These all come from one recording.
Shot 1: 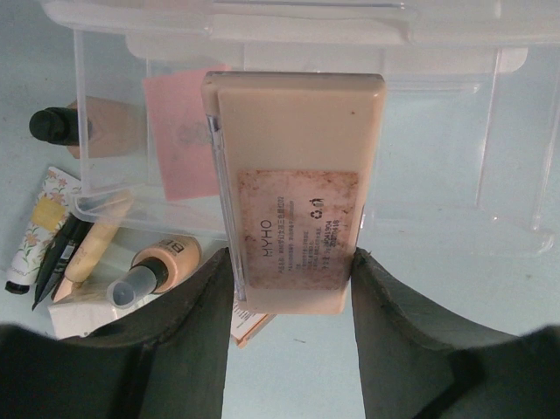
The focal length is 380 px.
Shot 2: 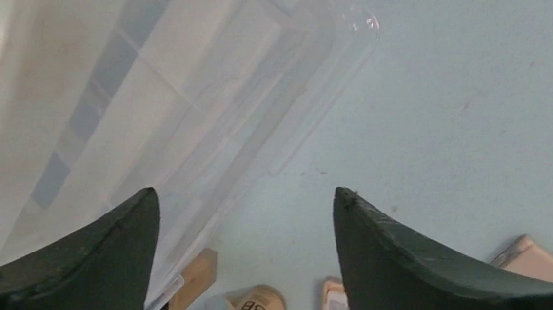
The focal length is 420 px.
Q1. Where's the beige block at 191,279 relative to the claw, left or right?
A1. left

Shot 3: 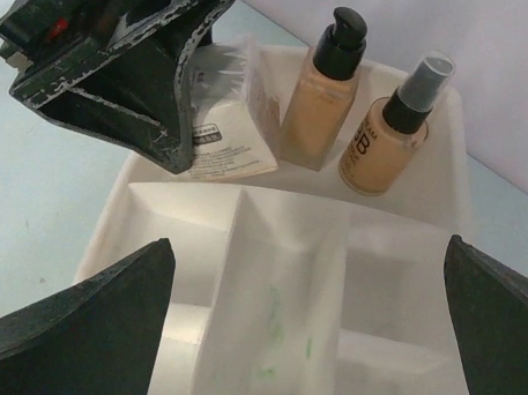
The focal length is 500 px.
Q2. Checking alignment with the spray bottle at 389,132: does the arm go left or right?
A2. right

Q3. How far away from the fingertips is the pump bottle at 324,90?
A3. 13.2 centimeters

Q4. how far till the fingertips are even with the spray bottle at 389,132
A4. 11.7 centimeters

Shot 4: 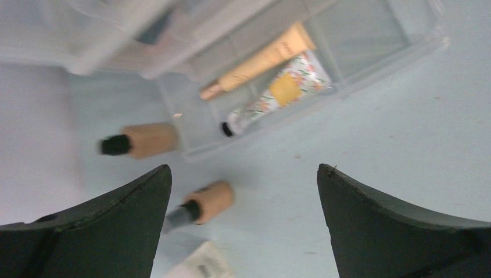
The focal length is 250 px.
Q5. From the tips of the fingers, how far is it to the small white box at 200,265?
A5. 21.7 centimeters

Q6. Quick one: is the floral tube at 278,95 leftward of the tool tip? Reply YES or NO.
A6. NO

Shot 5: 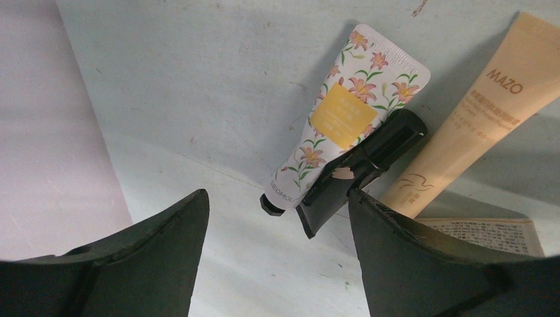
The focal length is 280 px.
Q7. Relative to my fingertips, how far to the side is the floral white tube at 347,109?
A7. right: 3.2 centimeters

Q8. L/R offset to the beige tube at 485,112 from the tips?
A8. right: 7.7 centimeters

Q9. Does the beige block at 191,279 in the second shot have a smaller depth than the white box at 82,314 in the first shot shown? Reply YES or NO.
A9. NO

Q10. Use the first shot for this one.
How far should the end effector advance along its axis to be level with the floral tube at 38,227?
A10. 10.9 centimeters

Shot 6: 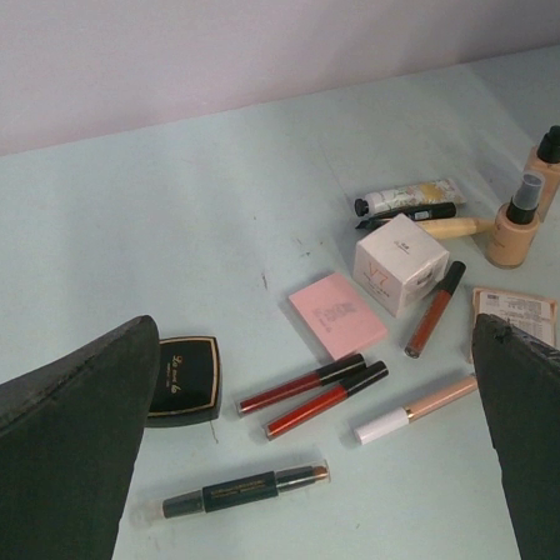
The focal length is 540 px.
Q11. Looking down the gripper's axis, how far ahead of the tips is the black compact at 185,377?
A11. 10.7 centimeters

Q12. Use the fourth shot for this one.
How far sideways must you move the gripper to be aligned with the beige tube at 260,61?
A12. right: 1.6 centimeters

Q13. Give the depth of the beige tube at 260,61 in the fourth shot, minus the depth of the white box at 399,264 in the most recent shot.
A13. -19.1 centimeters

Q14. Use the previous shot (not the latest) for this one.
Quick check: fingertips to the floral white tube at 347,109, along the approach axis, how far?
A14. 2.0 centimeters

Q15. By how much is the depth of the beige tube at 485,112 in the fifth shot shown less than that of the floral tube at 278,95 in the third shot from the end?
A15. 13.1 centimeters

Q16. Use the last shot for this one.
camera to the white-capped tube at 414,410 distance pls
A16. 39.1 centimeters

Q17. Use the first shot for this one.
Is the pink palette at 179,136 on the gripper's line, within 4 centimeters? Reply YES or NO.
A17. NO

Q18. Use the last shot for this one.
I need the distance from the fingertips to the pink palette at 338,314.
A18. 30.0 centimeters

